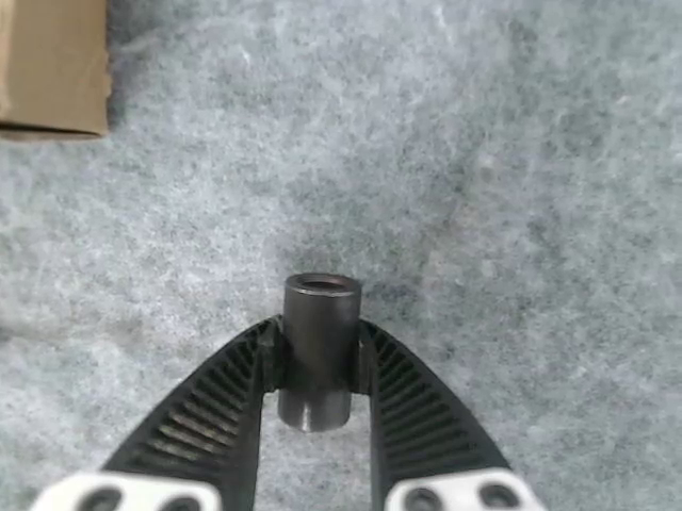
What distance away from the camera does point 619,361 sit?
0.132m

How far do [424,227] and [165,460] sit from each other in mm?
81

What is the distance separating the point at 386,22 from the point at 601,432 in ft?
0.409

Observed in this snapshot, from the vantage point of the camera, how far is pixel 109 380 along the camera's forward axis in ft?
0.454

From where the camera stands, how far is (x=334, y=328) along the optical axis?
0.370 ft

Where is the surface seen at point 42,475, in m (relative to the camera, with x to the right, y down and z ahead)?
(-0.088, 0.067, 0.145)

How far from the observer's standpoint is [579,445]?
0.136m

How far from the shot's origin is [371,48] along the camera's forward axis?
0.119m

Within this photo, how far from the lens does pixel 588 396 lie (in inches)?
5.27

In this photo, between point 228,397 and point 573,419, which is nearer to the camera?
point 228,397

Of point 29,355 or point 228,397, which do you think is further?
point 29,355

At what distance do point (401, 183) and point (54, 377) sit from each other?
11.2 cm

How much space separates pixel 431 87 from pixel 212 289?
0.078 m

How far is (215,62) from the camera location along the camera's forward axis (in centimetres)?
12.2

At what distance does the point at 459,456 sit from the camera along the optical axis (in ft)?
0.273

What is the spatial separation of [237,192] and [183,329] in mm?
42

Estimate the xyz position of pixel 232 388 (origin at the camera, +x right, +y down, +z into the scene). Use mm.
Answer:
(-21, 28, 99)

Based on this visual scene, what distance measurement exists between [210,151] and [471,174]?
0.068 metres

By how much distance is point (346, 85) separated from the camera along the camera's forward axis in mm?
121

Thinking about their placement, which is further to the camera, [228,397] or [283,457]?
[283,457]

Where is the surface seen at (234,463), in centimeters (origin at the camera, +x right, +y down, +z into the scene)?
(-1.7, 3.6, 8.1)
